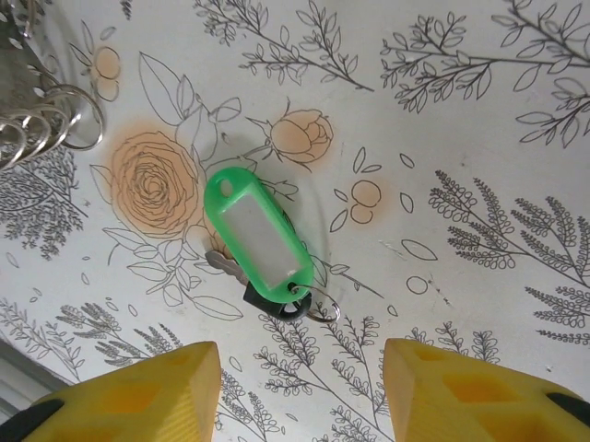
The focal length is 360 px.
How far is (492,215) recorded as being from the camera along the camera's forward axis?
0.325 feet

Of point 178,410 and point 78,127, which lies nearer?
point 178,410

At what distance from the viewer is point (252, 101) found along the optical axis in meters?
0.110

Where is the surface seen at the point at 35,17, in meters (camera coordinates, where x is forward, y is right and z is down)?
(0.124, -0.091, -0.071)

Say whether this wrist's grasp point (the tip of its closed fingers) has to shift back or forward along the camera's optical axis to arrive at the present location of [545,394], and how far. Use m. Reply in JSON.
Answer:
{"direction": "back", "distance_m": 0.031}

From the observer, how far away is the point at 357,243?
4.41 inches

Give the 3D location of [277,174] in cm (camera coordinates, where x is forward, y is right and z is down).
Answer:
(11.4, -0.6, -1.5)

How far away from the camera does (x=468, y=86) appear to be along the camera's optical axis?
3.67 inches

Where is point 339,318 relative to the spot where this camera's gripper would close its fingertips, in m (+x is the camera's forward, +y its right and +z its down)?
(0.026, 0.013, -0.003)

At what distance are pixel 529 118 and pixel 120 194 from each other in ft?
0.436

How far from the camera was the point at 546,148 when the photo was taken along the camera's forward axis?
0.092 m

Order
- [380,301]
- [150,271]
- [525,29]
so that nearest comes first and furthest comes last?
[525,29] → [380,301] → [150,271]

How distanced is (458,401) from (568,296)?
2.42 inches

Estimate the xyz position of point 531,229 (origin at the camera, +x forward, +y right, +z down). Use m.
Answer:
(0.097, 0.064, 0.002)

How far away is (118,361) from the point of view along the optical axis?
155mm

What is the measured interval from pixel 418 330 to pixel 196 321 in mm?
80

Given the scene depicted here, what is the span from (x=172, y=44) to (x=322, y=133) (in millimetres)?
56

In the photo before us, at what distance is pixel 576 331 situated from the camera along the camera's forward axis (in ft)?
0.329

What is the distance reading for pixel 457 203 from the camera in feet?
0.331

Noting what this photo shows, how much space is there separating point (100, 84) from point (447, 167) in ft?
0.385

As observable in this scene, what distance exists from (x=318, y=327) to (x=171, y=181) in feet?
0.234

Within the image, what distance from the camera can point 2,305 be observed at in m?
0.167

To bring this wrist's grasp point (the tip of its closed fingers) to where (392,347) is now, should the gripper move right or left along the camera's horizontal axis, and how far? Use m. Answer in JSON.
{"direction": "right", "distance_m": 0.022}

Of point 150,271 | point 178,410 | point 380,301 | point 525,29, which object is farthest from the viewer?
point 150,271

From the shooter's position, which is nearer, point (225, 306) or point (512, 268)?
point (512, 268)

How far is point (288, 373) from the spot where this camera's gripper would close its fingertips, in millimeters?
43

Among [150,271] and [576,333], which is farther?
[150,271]
